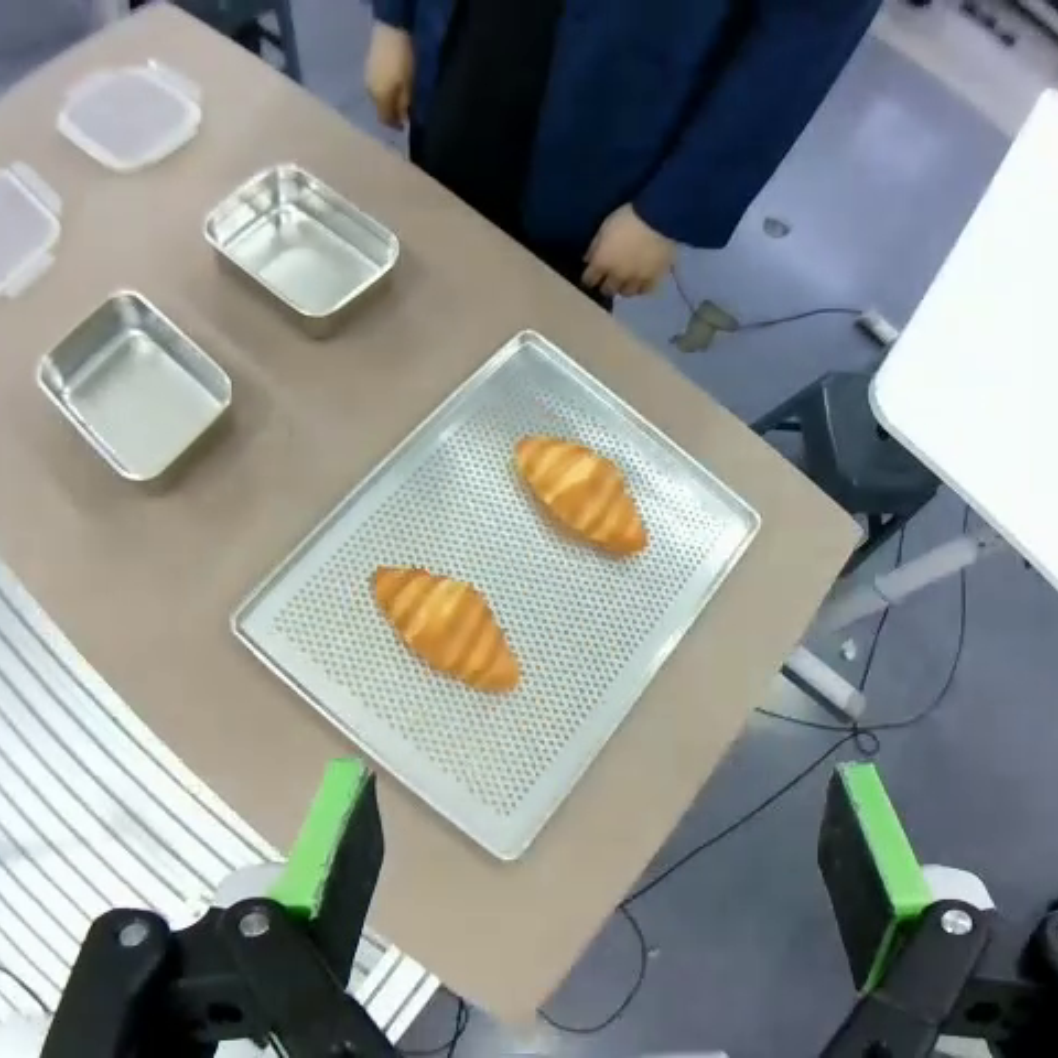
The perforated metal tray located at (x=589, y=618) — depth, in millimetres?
Around 706 mm.

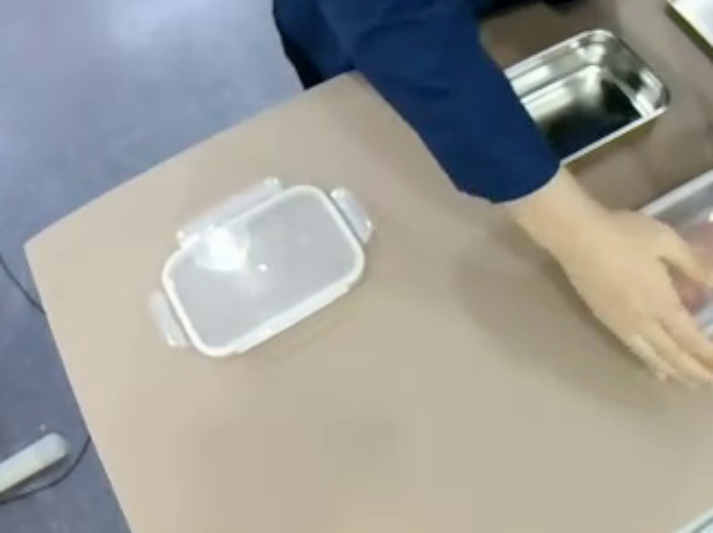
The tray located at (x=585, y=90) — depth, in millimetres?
Around 837 mm.

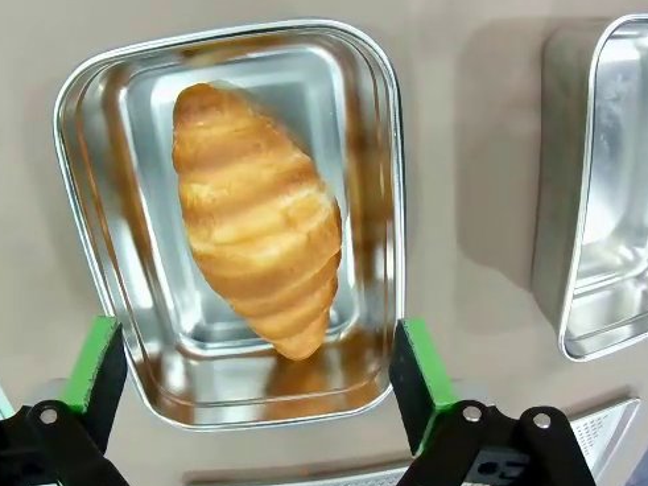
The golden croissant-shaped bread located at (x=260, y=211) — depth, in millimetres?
Around 189 mm.

